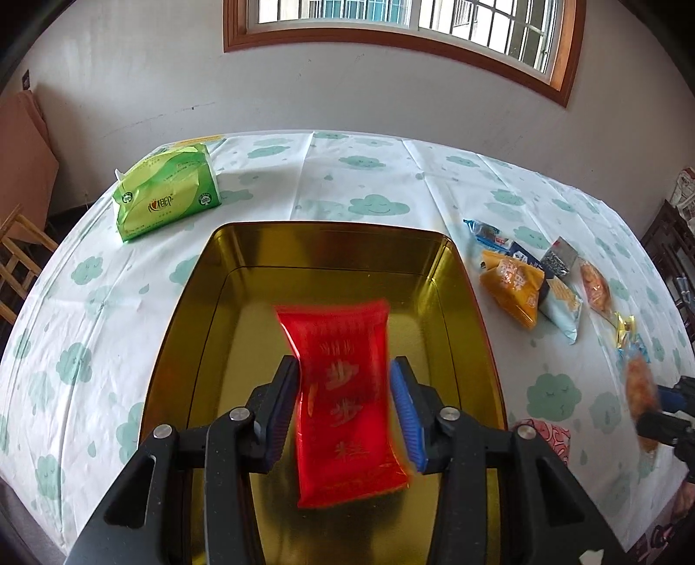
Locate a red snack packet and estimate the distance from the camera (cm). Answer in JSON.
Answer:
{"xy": [343, 404], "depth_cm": 11.3}

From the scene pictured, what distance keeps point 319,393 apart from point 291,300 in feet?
0.333

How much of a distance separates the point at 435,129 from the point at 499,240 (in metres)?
0.995

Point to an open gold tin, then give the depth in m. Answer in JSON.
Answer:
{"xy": [330, 243], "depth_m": 0.196}

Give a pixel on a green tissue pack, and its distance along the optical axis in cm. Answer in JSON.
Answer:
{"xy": [167, 191], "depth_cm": 23.0}

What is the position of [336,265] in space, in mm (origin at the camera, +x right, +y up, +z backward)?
(-7, 24, -213)

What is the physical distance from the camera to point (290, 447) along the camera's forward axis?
0.448 ft

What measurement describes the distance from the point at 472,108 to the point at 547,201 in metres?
0.801

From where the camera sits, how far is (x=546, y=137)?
0.854 metres

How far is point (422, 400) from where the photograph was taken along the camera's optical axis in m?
0.085

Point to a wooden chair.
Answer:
(18, 251)

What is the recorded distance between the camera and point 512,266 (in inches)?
7.53

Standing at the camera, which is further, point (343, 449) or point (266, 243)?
point (266, 243)

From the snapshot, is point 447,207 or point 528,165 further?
point 528,165

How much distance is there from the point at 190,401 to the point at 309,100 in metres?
1.150

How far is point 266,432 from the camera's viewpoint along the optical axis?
70 mm

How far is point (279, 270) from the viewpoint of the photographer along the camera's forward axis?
0.696 ft

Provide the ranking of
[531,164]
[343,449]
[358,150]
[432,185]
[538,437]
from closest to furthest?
[538,437]
[343,449]
[432,185]
[358,150]
[531,164]

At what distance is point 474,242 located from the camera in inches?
10.42

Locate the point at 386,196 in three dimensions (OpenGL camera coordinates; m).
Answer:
(0.049, 0.119, -0.304)

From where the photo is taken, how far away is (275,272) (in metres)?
0.213
